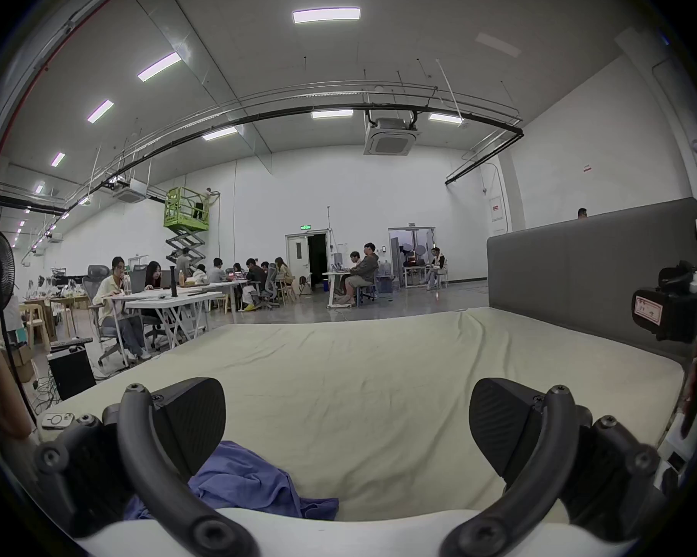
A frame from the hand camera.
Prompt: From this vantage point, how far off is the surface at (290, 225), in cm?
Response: ~697.3 centimetres

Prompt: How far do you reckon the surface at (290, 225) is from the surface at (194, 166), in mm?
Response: ~4789 millimetres

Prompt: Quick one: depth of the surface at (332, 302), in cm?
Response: ~459.1 centimetres

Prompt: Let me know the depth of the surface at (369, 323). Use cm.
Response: ~133.6 centimetres

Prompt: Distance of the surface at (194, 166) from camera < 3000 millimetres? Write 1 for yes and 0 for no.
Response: 0

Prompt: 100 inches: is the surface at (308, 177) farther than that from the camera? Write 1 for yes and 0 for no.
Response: 1

